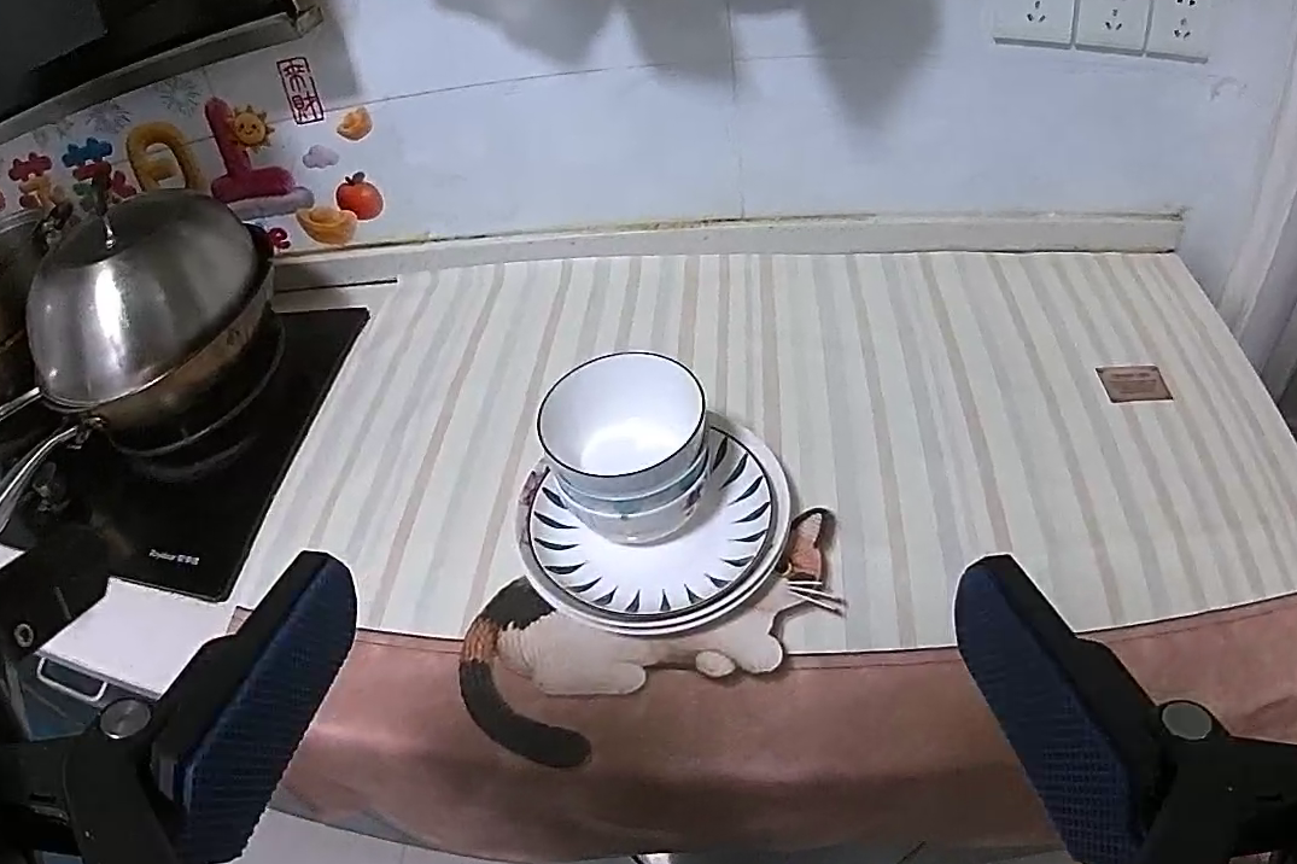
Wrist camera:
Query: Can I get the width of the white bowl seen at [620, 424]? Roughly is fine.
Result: About 11 cm.
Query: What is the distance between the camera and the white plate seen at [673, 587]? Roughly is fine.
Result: About 49 cm.
